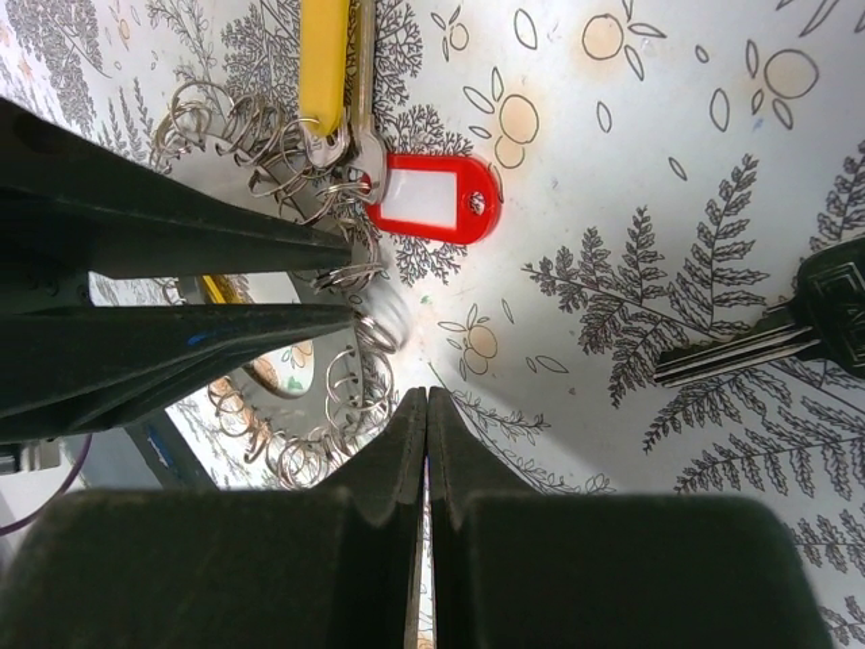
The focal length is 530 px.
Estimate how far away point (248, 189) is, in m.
0.194
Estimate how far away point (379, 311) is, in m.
0.178
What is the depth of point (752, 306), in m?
0.101
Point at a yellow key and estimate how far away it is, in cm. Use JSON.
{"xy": [319, 47], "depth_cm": 14.3}
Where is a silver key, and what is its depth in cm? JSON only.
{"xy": [371, 152], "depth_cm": 15.1}
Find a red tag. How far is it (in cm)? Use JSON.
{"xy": [439, 196], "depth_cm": 14.2}
